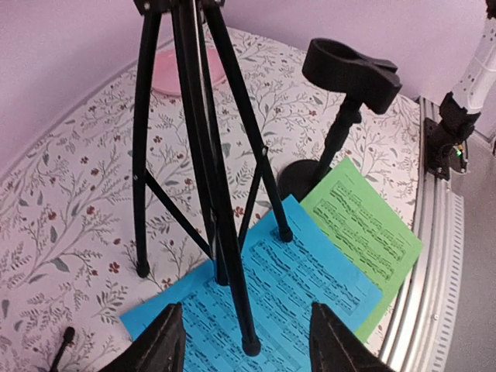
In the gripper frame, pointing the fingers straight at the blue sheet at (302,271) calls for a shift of 7.6 centimetres to the right and 17.0 centimetres down.
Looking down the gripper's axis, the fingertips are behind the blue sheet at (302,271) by 19.5 centimetres.
